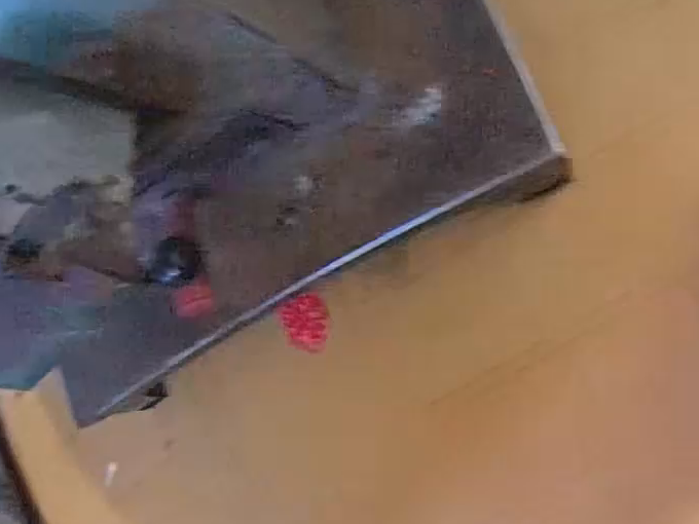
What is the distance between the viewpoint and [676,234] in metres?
0.487

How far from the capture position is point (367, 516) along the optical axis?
59.2 cm

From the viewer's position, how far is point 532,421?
20.67 inches

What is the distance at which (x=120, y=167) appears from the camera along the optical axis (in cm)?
37.4

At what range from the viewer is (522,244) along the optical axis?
55.5 cm

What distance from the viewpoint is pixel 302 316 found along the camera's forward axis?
63.5 centimetres

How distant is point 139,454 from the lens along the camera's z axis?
0.746 m

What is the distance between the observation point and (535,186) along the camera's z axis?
0.546 m

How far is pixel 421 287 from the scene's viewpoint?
0.590 meters
